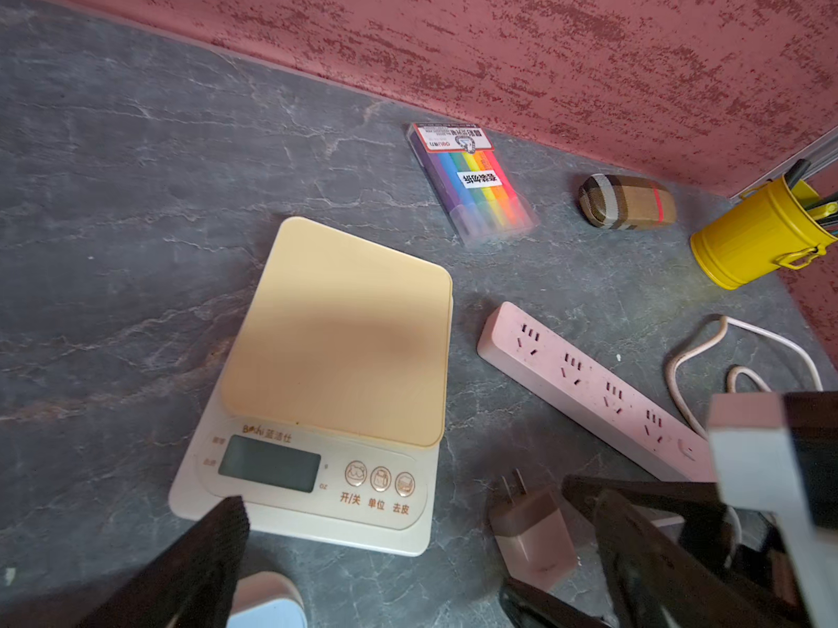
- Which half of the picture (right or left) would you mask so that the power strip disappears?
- Right.
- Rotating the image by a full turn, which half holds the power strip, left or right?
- Right.
